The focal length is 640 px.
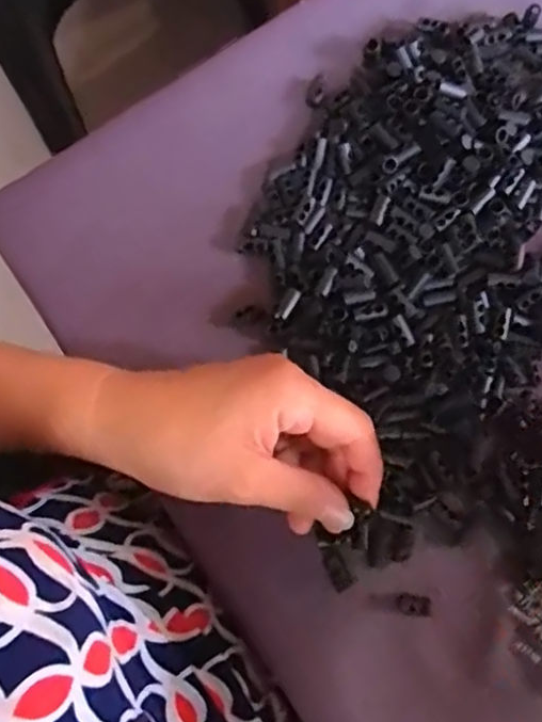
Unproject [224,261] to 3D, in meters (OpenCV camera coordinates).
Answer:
(-0.026, -0.058, 0.369)

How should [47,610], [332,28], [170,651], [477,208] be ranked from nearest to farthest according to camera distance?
1. [47,610]
2. [170,651]
3. [477,208]
4. [332,28]

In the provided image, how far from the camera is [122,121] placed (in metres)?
0.381

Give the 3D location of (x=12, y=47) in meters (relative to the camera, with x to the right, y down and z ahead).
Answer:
(-0.334, -0.409, 0.850)

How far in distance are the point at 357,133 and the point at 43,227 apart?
18.8 centimetres

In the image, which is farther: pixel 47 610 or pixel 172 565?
pixel 172 565

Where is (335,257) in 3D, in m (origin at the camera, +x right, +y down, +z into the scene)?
(0.036, -0.058, 0.352)

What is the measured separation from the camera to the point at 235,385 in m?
0.283

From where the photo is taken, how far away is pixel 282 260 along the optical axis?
36.4cm

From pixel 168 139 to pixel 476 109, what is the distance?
0.584 feet

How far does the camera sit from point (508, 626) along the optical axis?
32.0cm

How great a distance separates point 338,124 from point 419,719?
0.322 meters

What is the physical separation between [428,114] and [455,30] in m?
0.066

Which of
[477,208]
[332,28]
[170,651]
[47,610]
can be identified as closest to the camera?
[47,610]

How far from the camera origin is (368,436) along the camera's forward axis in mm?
292

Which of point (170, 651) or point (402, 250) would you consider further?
point (402, 250)

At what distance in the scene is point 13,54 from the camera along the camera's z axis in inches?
33.92

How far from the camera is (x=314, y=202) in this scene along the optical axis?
36.3 centimetres

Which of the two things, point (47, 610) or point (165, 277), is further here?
point (165, 277)

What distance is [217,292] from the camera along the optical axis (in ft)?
1.204

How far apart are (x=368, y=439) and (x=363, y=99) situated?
0.203 m

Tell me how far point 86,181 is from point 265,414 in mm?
186

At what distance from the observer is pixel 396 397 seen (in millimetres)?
342
